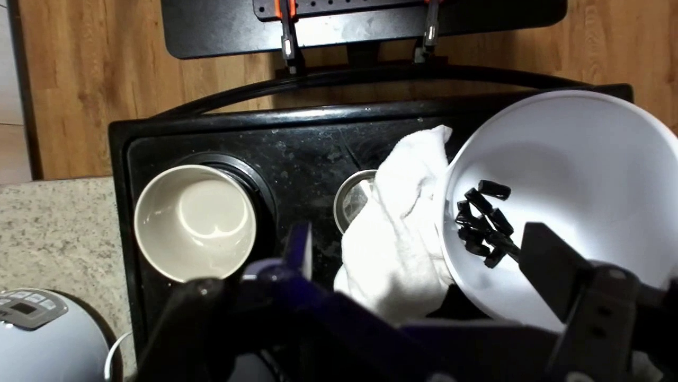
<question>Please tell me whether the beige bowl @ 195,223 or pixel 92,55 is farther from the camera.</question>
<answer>Pixel 92,55.</answer>
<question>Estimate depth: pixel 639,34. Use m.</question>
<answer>Approx. 1.497 m.</answer>
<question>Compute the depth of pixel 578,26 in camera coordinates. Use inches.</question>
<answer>Approx. 59.1 in.</answer>
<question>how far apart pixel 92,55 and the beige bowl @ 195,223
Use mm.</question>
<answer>Approx. 1321 mm.</answer>
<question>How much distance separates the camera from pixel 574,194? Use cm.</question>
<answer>Approx. 53.8 cm.</answer>
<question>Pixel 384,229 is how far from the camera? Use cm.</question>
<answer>Approx. 51.8 cm.</answer>
